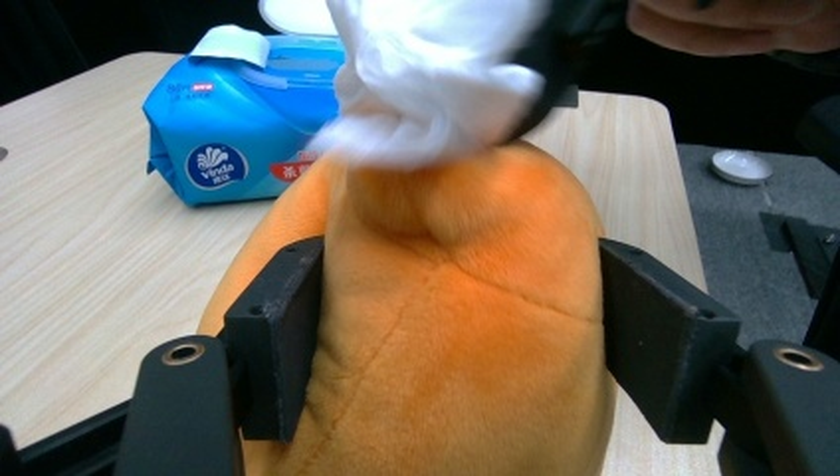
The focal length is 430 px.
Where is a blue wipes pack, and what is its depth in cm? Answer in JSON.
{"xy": [240, 104], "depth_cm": 24.5}
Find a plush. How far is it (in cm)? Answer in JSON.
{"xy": [462, 387], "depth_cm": 7.0}
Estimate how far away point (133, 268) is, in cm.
23.8
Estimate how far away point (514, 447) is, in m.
0.068
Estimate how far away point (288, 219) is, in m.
0.103
